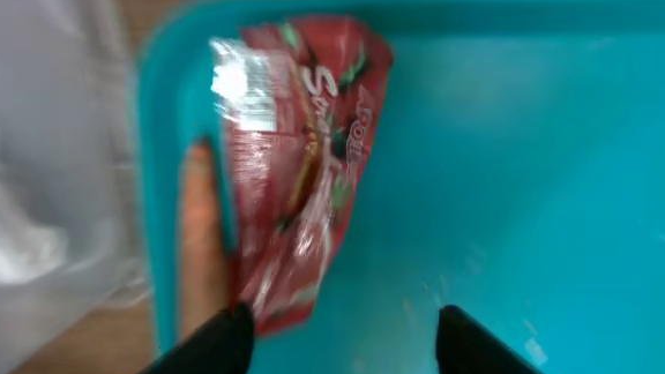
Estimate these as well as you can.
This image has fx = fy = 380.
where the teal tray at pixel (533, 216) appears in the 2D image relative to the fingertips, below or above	above
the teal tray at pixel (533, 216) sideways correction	8 cm right
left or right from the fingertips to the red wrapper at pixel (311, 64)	left
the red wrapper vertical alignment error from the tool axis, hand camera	5 cm up
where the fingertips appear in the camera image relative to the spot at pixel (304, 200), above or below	below
